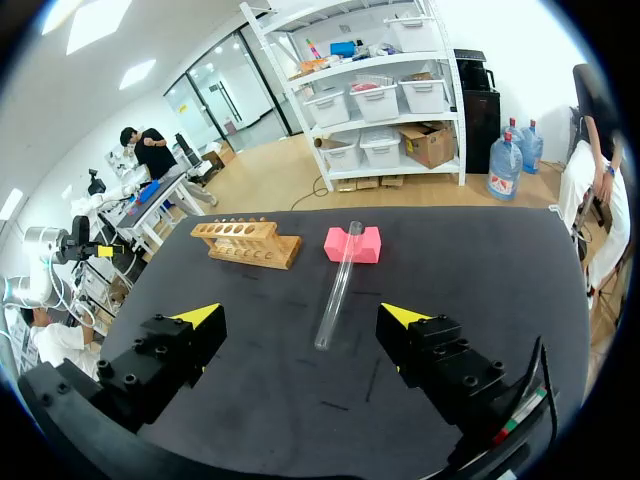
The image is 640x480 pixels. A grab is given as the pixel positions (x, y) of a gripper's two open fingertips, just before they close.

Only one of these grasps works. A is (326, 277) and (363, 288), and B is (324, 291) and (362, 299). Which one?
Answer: A

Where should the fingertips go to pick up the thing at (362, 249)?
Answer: [[332, 282], [356, 287]]

